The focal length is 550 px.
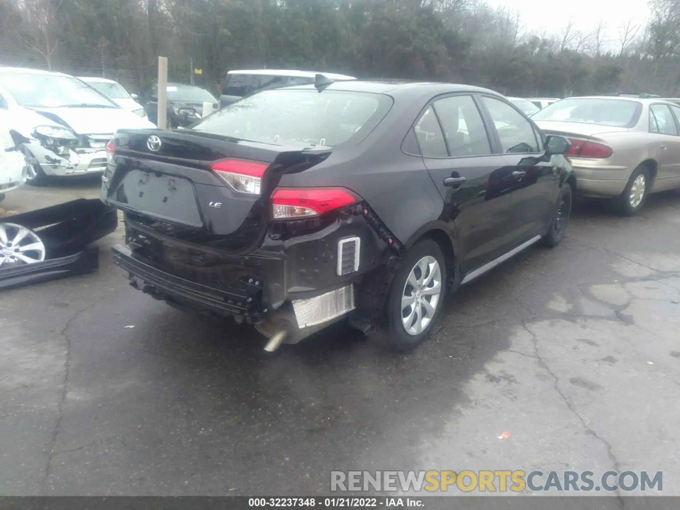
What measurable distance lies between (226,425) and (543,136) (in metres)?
3.94

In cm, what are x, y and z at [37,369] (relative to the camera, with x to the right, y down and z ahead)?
(-181, 69, 332)

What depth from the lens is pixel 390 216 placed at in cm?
317

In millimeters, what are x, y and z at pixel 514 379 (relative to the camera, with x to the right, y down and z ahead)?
(1087, 778, 3463)

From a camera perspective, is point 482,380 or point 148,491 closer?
point 148,491

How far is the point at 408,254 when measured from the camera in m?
3.35

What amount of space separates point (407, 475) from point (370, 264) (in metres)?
1.11

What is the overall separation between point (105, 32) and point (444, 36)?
58.1 feet

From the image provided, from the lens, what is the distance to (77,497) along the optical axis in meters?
2.37

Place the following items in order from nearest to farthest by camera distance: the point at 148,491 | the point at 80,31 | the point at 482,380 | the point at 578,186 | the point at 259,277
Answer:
the point at 148,491 → the point at 259,277 → the point at 482,380 → the point at 578,186 → the point at 80,31

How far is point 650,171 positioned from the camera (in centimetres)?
758

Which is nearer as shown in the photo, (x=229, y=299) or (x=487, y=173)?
(x=229, y=299)

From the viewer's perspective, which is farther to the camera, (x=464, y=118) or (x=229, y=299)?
(x=464, y=118)

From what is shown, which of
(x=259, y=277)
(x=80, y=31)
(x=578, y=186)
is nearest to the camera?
(x=259, y=277)

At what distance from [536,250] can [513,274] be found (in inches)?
35.4

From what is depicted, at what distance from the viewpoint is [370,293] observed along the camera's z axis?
3254 millimetres

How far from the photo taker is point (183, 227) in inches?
118

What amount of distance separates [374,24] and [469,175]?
91.8 feet

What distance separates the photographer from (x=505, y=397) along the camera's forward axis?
10.7 feet

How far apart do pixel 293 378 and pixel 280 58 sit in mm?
25100

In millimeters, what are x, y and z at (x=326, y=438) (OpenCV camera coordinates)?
(-71, 936, 2820)

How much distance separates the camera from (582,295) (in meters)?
4.87

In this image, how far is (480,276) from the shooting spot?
4.91 meters
